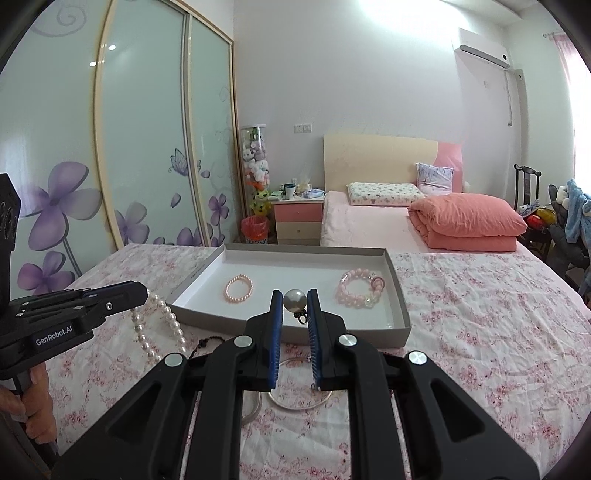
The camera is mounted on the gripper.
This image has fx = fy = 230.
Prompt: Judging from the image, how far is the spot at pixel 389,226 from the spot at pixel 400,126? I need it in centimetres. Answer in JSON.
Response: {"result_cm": 125.0}

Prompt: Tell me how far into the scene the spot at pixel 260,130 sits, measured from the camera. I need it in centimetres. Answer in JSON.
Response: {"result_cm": 201.0}

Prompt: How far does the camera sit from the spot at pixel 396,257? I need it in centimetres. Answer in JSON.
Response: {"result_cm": 43.4}

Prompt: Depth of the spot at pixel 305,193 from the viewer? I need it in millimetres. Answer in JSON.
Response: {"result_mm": 2116}

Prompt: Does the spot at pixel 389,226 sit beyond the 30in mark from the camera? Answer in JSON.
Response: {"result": true}

